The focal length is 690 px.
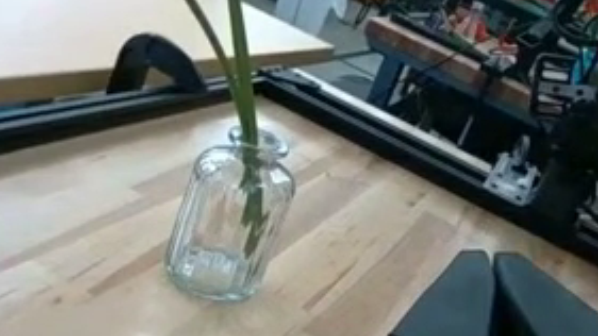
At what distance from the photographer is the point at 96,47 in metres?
0.777

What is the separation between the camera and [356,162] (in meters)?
0.745

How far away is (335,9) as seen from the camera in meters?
4.982

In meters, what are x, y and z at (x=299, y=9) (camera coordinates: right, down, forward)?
(0.017, -1.148, 5.081)

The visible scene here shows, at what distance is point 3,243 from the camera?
1.362 ft

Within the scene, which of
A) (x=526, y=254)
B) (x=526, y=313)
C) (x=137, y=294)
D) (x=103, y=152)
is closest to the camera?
(x=526, y=313)

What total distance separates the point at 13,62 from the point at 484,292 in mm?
646

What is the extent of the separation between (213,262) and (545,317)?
0.358m

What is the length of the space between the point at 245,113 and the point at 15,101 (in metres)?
0.323

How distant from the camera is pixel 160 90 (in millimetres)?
685

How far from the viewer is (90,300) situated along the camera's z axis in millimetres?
395

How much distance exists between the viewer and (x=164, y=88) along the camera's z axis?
68.7cm

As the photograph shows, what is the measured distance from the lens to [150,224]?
48.4cm

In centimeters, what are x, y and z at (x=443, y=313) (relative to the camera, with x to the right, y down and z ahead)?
(1.7, 1.7, 7.9)

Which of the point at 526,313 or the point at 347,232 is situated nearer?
the point at 526,313

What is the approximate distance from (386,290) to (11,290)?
248 millimetres

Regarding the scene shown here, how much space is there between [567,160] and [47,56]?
0.531 metres

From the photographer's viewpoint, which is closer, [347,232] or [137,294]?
[137,294]

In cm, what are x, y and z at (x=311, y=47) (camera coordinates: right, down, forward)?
(2.6, -20.7, 120.6)

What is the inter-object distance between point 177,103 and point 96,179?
183 mm

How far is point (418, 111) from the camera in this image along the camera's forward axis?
6.598ft

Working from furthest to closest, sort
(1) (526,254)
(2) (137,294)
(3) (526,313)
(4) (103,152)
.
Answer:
(1) (526,254), (4) (103,152), (2) (137,294), (3) (526,313)
